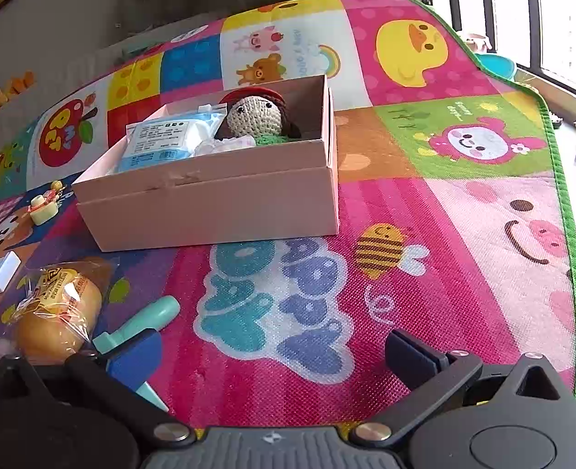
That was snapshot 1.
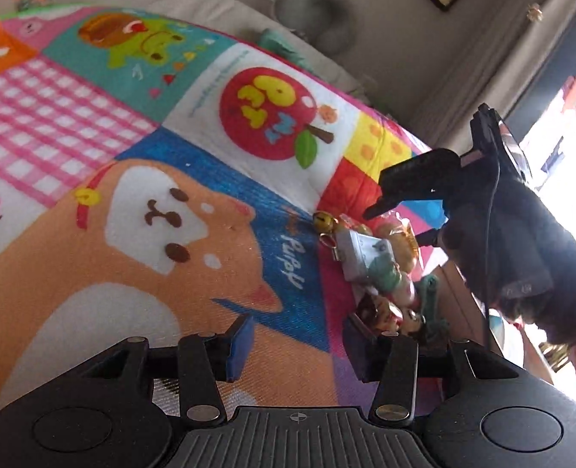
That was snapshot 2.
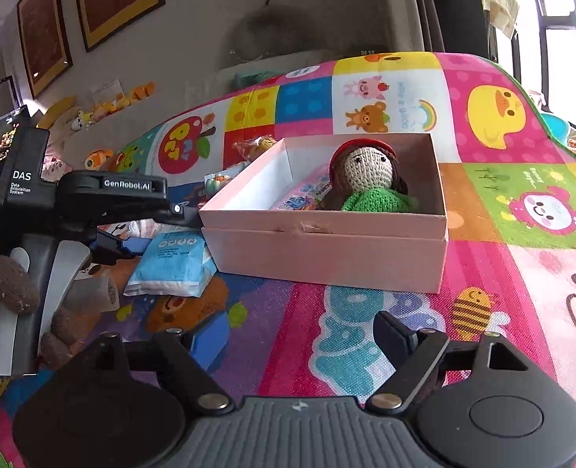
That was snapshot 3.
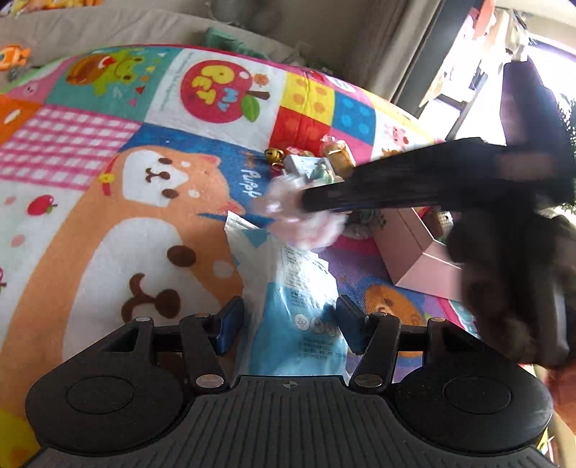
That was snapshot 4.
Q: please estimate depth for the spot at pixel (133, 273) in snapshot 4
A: 155 millimeters
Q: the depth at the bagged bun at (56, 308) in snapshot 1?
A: 163 millimeters
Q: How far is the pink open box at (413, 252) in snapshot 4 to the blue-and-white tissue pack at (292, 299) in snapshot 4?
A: 183 millimeters
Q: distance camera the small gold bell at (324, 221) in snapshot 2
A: 335 millimeters
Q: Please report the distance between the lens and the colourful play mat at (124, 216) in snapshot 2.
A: 179 millimeters
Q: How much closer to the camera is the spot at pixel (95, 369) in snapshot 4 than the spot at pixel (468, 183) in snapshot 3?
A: 267 millimeters
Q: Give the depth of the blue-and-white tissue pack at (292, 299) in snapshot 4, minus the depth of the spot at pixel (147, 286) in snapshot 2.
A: -26 millimeters
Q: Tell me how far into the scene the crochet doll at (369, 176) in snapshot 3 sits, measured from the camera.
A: 269 millimeters
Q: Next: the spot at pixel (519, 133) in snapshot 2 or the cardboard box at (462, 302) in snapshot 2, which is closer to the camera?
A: the cardboard box at (462, 302) in snapshot 2
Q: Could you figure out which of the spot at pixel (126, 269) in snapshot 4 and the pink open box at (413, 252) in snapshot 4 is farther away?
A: the pink open box at (413, 252) in snapshot 4
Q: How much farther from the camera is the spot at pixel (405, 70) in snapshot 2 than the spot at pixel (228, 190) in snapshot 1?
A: 870 millimeters
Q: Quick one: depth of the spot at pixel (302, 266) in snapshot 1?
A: 207 millimeters
